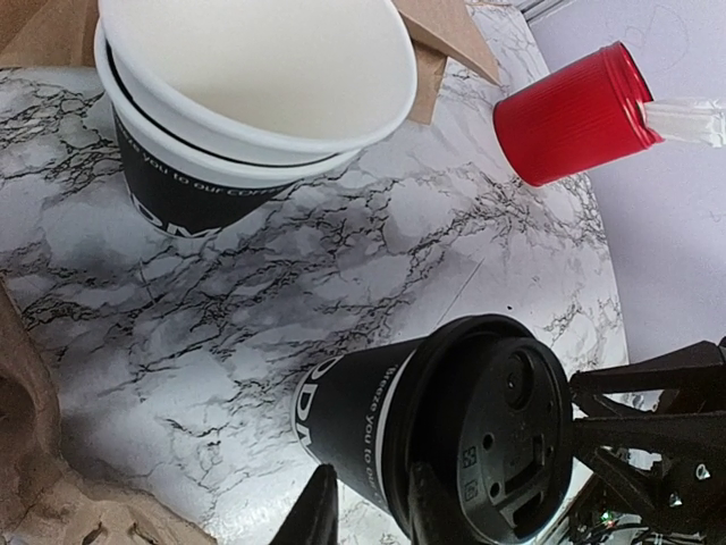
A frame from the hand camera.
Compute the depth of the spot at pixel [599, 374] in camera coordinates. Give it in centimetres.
15.0 cm

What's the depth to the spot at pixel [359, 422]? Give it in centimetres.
11.9 cm

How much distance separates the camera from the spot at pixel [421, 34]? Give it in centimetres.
18.6 cm

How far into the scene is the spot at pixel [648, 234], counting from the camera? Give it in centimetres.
48.4 cm

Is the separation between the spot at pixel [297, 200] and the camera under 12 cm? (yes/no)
no

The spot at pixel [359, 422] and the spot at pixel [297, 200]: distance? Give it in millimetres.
140 mm

